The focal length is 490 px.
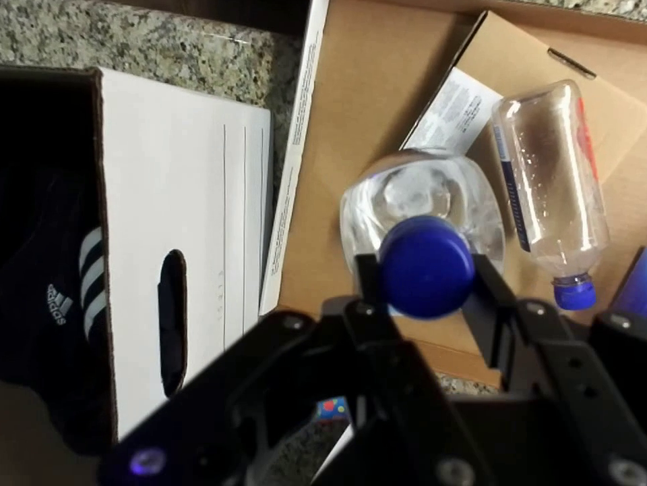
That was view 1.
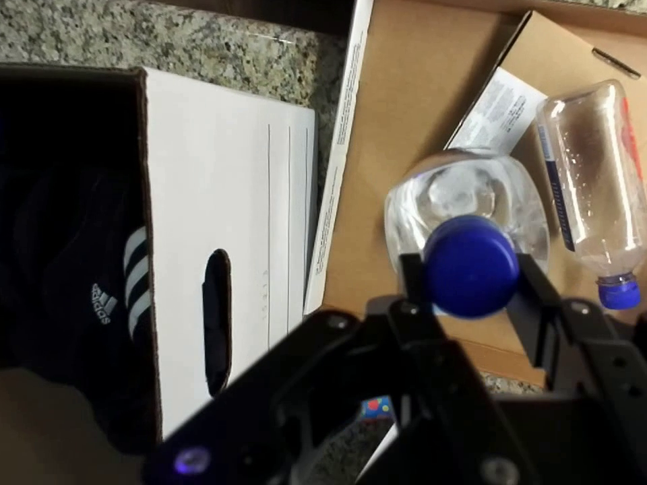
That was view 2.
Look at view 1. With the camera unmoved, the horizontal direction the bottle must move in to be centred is left.
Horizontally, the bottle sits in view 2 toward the right.
